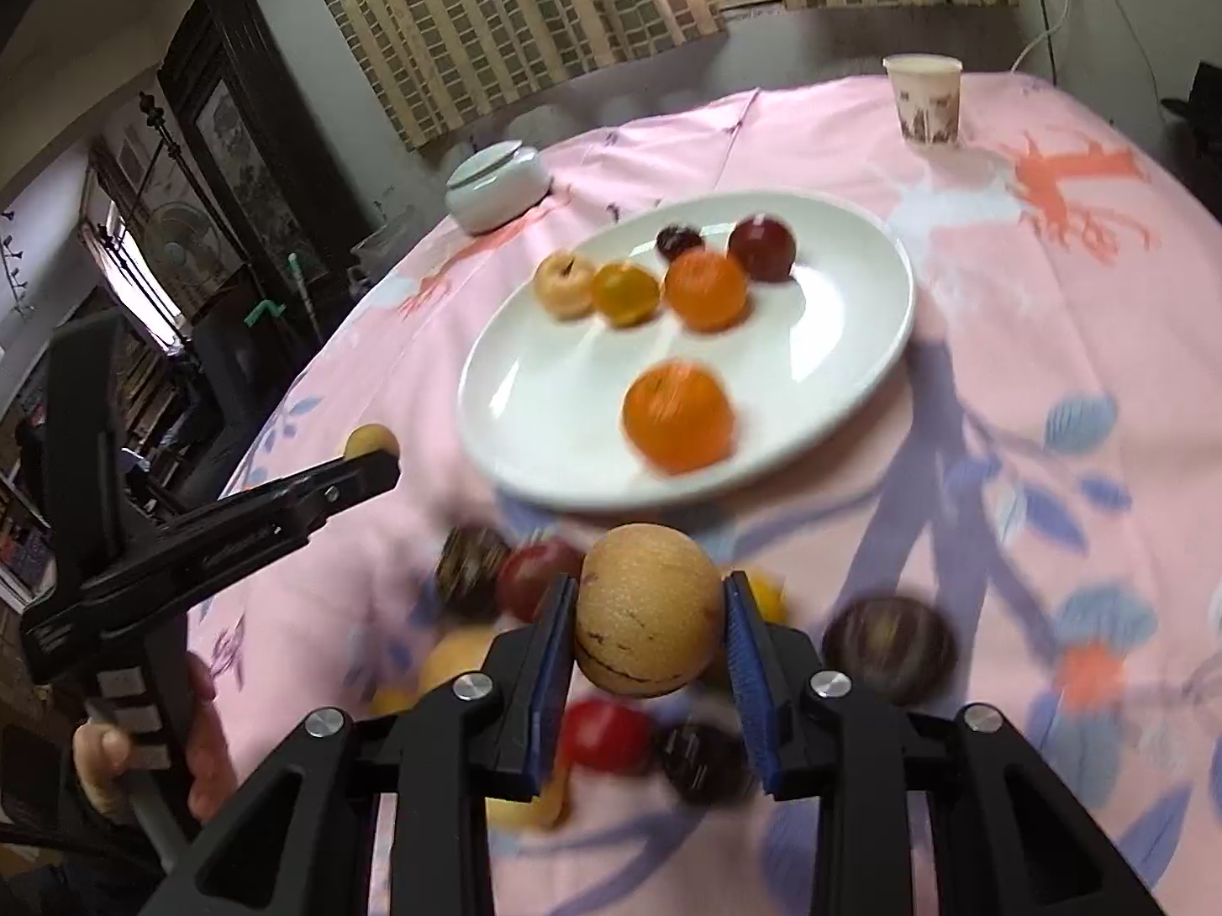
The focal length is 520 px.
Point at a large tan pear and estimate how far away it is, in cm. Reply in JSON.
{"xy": [649, 608], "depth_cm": 10.1}
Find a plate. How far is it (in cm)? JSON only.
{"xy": [535, 405], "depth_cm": 29.0}
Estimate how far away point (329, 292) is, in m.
1.449
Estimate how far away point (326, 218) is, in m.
1.327
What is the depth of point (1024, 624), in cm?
13.1
